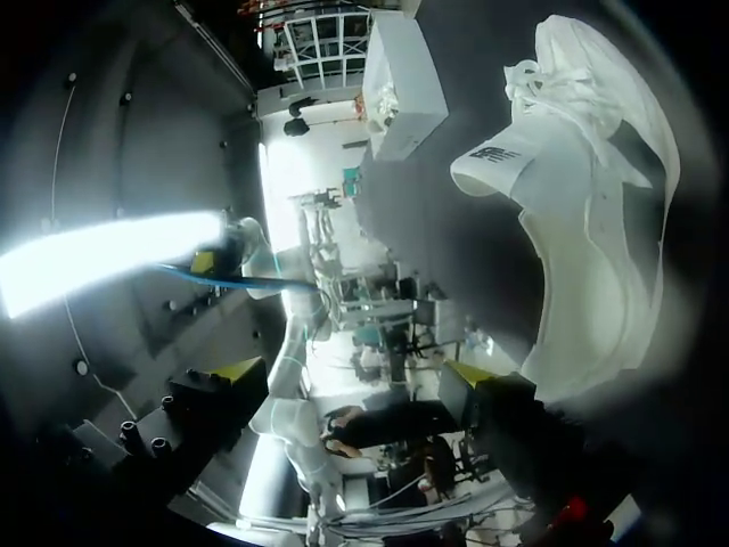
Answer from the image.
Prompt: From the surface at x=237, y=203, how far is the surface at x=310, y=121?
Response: about 2.18 meters

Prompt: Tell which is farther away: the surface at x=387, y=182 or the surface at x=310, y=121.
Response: the surface at x=310, y=121

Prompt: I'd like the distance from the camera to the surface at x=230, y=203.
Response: about 3.93 meters

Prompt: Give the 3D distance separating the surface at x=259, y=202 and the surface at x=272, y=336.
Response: about 2.67 meters

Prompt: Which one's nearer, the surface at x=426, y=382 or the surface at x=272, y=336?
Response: the surface at x=426, y=382

